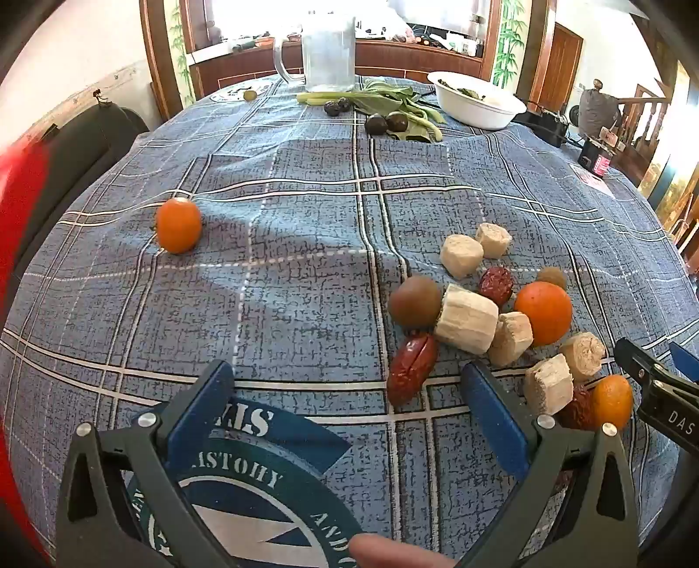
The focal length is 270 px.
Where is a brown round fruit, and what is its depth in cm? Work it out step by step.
Position in the image: (414, 301)
Edge pixels: (413, 329), (415, 274)
Size in pixels = √((415 − 413)² + (329 − 274)²) = 55 px
Physical size ≈ 2.4 cm
Distance from the camera = focal length × physical size / size in pixels = 270 × 2.4 / 55 = 11.8 cm
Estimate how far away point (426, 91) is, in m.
0.384
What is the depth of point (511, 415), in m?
0.067
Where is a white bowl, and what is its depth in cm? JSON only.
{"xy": [476, 102], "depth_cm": 24.4}
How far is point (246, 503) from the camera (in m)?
0.075
